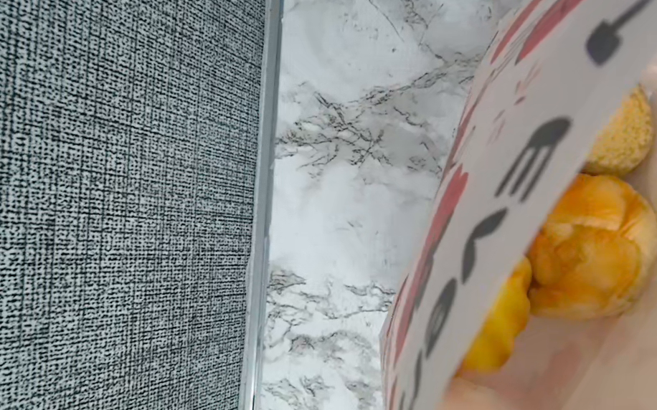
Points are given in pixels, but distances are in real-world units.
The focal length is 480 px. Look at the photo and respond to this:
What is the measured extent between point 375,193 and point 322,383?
0.152 m

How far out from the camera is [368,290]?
37.5 cm

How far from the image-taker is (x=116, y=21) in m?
0.387

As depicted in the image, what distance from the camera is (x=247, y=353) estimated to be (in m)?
0.456

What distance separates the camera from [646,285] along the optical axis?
0.201 m

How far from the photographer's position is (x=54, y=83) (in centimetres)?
35.1

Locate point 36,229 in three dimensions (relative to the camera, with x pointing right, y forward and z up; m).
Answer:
(-0.192, 0.342, -0.017)

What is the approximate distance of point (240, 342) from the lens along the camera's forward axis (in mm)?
499

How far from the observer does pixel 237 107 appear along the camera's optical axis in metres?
0.492

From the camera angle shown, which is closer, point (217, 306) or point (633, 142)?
point (633, 142)

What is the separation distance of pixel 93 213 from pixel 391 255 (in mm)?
223

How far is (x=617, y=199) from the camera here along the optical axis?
0.197 metres

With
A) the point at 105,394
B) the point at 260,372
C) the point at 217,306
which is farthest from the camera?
the point at 217,306

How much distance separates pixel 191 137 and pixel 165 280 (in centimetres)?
12.0

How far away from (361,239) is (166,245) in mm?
171

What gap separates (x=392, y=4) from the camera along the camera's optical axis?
0.381 meters

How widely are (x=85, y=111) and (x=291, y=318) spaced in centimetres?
21.2

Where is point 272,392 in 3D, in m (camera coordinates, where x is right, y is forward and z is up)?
(-0.046, 0.414, -0.154)

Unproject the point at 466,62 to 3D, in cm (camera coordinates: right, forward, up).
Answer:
(10.2, 34.8, 9.6)

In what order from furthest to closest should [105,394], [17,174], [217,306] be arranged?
[217,306] > [105,394] > [17,174]

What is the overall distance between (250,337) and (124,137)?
0.195 metres

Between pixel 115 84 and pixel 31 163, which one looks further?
pixel 115 84
